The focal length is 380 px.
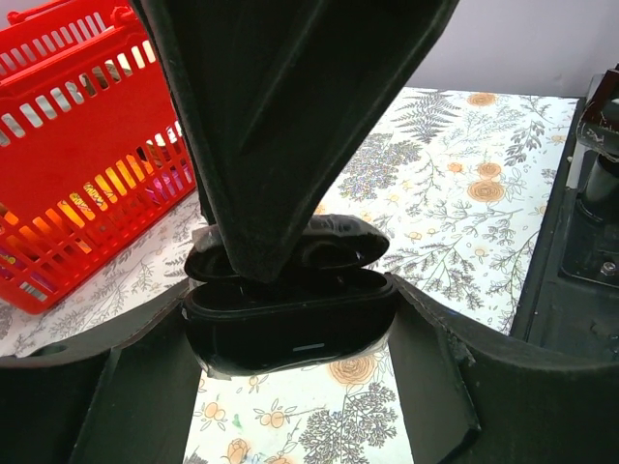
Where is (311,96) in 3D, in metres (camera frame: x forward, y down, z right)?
(0.080, -0.030, 0.002)

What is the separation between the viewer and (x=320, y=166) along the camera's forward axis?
90mm

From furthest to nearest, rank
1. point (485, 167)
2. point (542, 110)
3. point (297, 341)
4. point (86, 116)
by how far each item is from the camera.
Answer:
point (542, 110) > point (485, 167) > point (86, 116) > point (297, 341)

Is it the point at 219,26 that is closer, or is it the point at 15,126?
the point at 219,26

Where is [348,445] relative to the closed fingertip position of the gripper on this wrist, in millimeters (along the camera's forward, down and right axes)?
(136, 141, 37)

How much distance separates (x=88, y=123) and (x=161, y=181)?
0.399ft

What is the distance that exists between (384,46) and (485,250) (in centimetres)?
35.5

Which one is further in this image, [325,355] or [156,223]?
[156,223]

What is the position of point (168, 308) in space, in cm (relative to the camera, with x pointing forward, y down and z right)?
(10.2, 2.0, -3.6)

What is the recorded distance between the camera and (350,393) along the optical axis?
1.023ft

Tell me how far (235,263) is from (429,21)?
7.0 centimetres

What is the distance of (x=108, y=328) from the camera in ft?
0.292

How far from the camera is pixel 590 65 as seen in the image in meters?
0.540

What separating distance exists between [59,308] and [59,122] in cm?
22.2

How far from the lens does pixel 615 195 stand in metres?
0.343

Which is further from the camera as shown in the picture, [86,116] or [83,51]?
[86,116]

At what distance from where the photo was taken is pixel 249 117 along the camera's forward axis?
8.2 cm

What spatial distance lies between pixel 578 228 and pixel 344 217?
356 mm

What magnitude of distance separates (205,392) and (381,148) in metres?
0.391

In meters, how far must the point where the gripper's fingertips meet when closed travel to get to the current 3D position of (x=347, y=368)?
0.207

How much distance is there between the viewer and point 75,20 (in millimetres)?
590

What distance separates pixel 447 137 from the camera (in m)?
0.528

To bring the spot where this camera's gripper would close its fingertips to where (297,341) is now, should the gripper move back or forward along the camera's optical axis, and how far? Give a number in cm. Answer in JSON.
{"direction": "back", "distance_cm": 4.1}

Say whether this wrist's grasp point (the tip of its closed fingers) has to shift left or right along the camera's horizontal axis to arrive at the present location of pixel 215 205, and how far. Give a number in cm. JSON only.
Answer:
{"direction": "left", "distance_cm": 2.0}

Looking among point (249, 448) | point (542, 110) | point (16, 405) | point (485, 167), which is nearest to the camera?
point (16, 405)

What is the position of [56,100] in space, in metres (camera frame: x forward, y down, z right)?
(0.378, -0.137, -0.247)

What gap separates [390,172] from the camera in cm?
50.0
